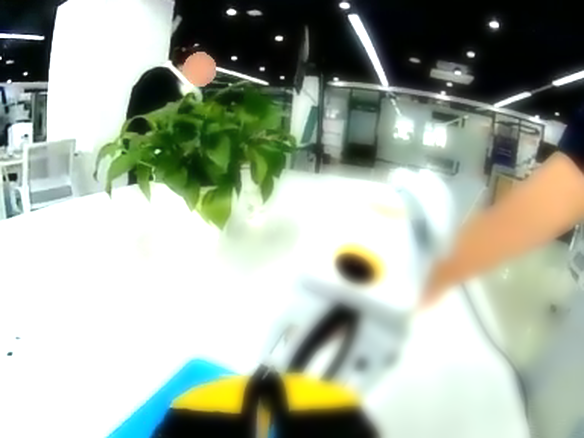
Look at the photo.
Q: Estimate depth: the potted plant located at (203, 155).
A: 531 mm
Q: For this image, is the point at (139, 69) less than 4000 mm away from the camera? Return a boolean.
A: True
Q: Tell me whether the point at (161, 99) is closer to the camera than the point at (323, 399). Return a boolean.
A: False
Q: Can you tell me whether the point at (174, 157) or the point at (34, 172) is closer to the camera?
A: The point at (174, 157)
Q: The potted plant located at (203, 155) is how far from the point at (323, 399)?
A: 502 mm
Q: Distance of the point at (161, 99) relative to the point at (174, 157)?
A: 1037 mm
